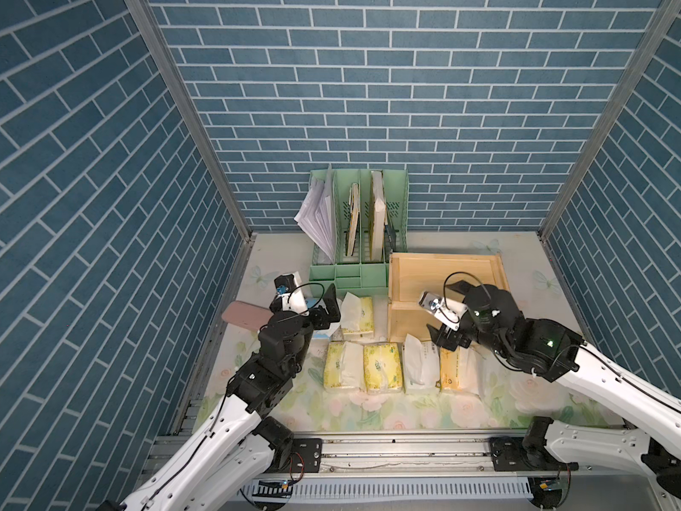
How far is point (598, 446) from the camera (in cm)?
55.0
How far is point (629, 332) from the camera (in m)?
0.85
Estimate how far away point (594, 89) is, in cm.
86.5
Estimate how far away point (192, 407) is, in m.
0.85
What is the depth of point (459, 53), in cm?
79.1
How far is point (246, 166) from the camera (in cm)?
104.8
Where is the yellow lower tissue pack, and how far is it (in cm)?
(384, 368), 85.4 cm
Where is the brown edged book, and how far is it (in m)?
(354, 190), 1.074 m
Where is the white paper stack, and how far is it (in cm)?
(316, 214), 92.3 cm
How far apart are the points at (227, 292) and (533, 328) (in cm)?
100.5
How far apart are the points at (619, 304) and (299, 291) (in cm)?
88.1
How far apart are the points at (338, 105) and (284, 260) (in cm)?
55.1
